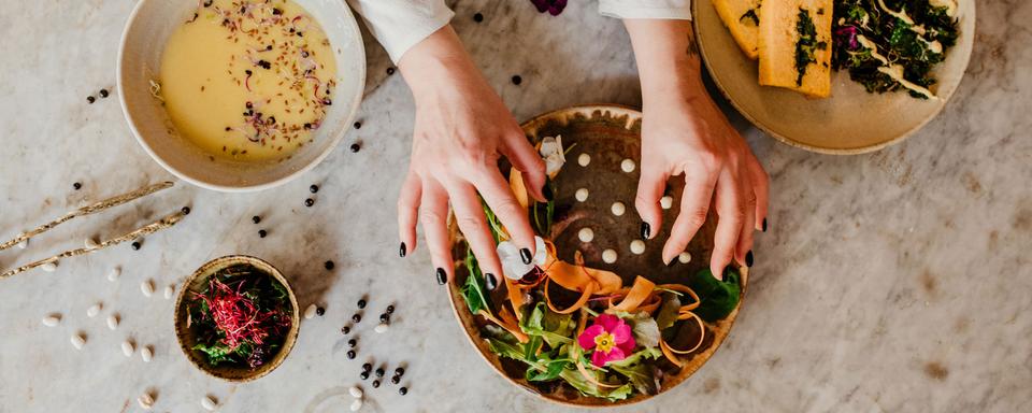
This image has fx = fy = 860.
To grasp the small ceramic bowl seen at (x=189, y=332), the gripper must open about 11.0 cm.
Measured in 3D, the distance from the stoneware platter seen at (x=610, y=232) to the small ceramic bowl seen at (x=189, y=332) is 38.2 cm.
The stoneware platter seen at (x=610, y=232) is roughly 26.5 cm across.
